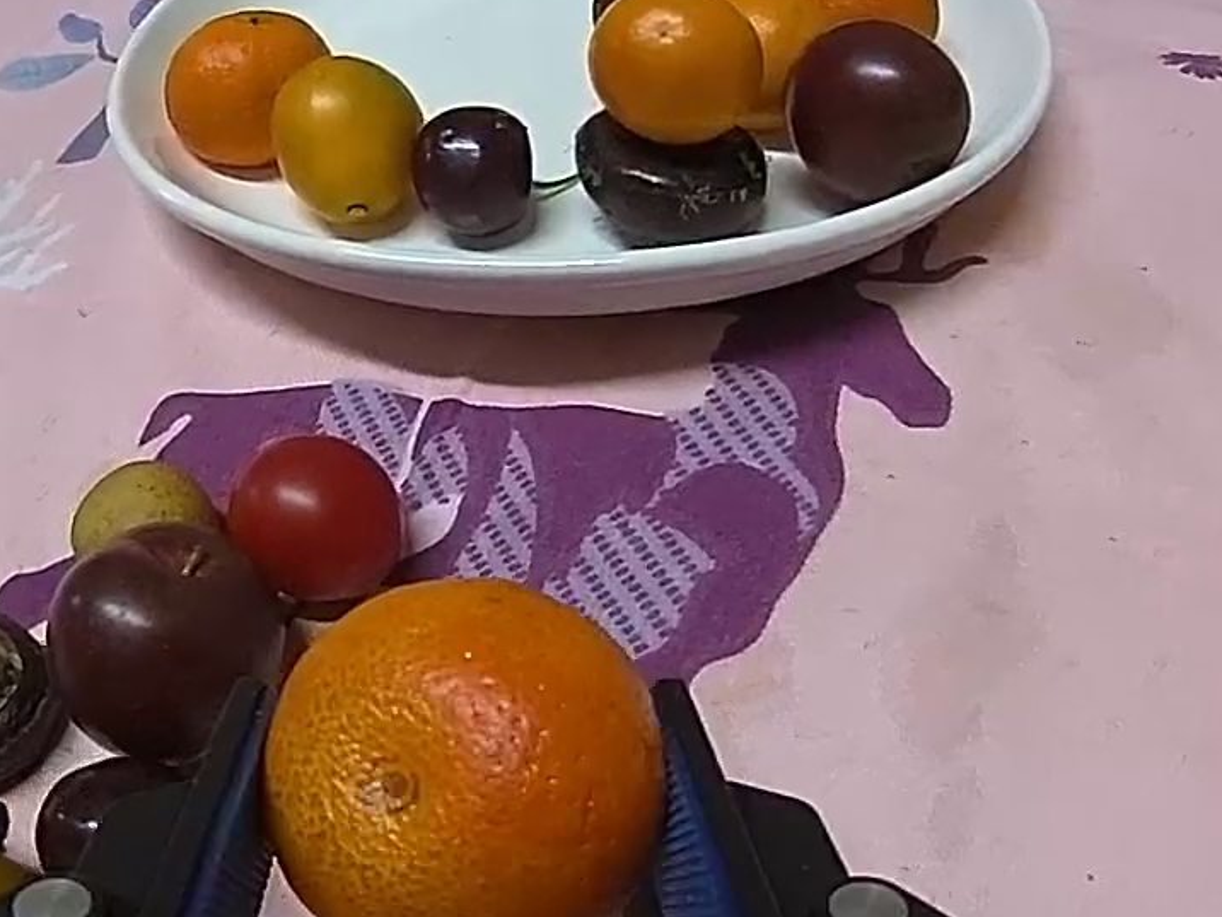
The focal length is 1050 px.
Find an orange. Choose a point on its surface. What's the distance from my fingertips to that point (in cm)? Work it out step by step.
Where the fingertips would meet: pixel (472, 733), depth: about 12.9 cm
Orange: pixel (461, 740), depth: about 9.5 cm
Ahead = object depth - fingertip depth = 9.5 - 12.9 = -3.4 cm
Right of the fingertips: about -0.1 cm
Down from the fingertips: about -0.9 cm
Total distance = sqrt(ahead^2 + right^2 + down^2) = sqrt((-3.4)^2 + (-0.1)^2 + (-0.9)^2) = 3.5 cm
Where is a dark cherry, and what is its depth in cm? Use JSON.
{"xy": [879, 99], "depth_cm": 19.8}
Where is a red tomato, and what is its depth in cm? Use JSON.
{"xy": [309, 508], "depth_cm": 17.4}
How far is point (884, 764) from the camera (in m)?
0.147
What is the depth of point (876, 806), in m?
0.143
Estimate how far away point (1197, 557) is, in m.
0.154
